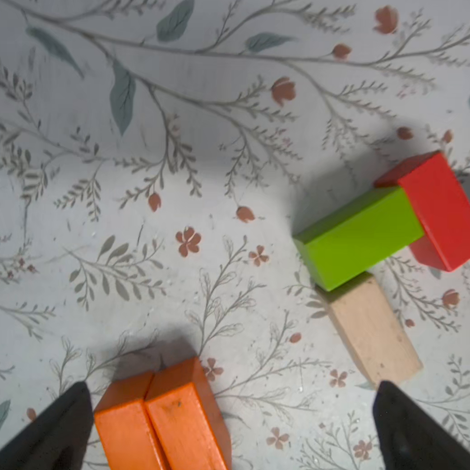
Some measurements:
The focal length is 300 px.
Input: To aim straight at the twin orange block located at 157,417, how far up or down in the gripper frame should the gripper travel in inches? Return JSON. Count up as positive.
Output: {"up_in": -3.0}
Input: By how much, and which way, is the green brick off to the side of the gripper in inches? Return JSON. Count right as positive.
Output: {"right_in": 3.0}
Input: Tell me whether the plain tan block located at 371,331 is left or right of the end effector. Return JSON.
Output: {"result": "right"}
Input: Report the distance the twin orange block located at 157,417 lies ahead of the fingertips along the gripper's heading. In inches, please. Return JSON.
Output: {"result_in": 1.6}
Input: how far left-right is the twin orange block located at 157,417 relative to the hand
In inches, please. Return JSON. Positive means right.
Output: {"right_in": -1.6}
